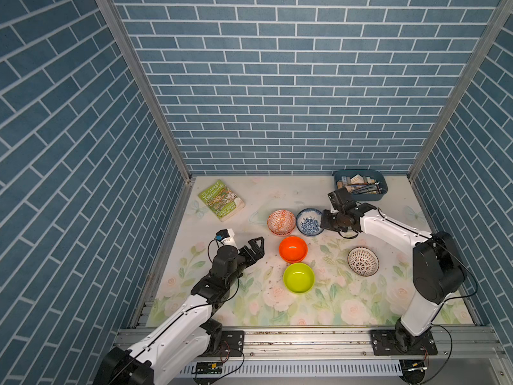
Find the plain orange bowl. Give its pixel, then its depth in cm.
(292, 249), 93.4 cm
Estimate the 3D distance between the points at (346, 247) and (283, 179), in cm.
47.2
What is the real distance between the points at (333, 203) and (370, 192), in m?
0.453
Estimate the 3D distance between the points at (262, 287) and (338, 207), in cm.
41.5
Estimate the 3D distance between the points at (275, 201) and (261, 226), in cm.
15.3
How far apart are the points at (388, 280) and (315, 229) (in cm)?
33.4
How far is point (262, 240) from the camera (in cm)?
80.6
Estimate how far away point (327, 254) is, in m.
0.955
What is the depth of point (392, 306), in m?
0.830
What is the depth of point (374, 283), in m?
0.882
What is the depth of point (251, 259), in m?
0.741
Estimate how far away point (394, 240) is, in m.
0.566
